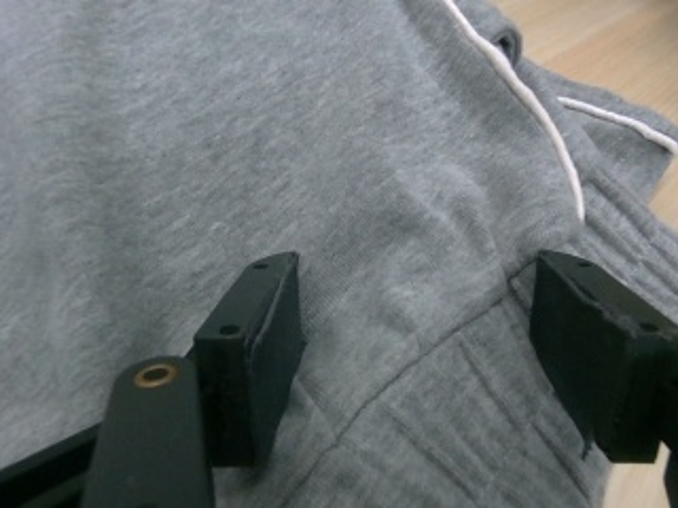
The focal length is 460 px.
How much distance separates the camera from point (528, 53) in centimeters? -> 18.1 centimetres
Checking: how far is point (556, 26) from my camera right now in centimeters? -> 19.1 centimetres
Using depth, how far is point (528, 53) from point (634, 125) in centimeters? -> 5.3 centimetres
What distance is there between point (640, 77) and point (556, 26) in centimeters? -> 4.2 centimetres
At what distance from the camera does point (655, 81) appear in centimeters? -> 18.5 centimetres
